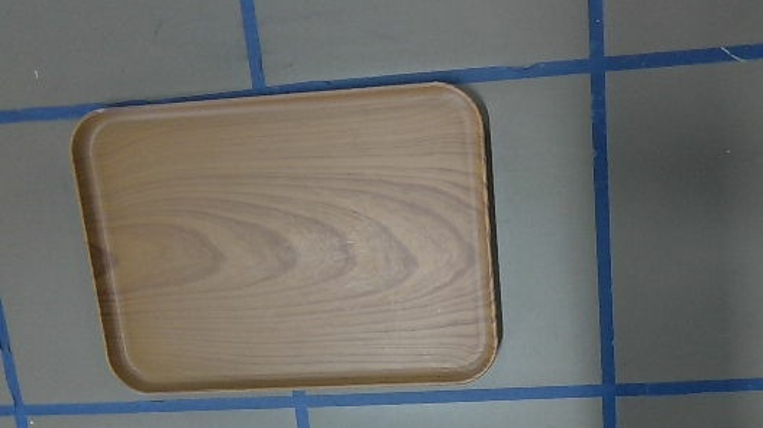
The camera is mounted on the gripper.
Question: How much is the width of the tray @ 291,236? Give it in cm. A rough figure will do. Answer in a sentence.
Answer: Edge to edge, the tray @ 291,236 spans 23 centimetres.

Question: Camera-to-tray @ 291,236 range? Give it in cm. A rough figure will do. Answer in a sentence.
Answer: From the viewpoint of this photo, the tray @ 291,236 is 51 centimetres away.

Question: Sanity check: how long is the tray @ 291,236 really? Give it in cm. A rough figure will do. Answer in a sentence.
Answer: The overall length of the tray @ 291,236 works out to 32 centimetres.

